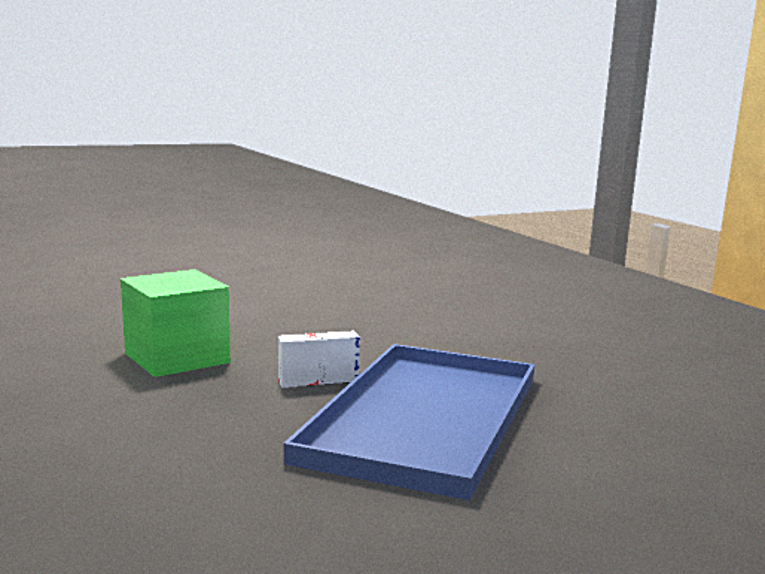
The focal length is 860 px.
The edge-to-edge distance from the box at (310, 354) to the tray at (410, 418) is 6mm.
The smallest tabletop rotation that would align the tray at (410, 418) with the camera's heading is 19°.
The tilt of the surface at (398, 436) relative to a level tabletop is 0°.
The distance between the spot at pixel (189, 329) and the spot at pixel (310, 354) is 83mm.
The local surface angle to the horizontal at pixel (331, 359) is 90°.
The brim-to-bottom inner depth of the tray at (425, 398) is 10mm.
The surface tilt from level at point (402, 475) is 90°.
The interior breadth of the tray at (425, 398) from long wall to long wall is 94mm.
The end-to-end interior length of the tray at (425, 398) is 169mm.
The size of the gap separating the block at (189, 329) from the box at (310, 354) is 49mm.
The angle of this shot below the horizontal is 15°.
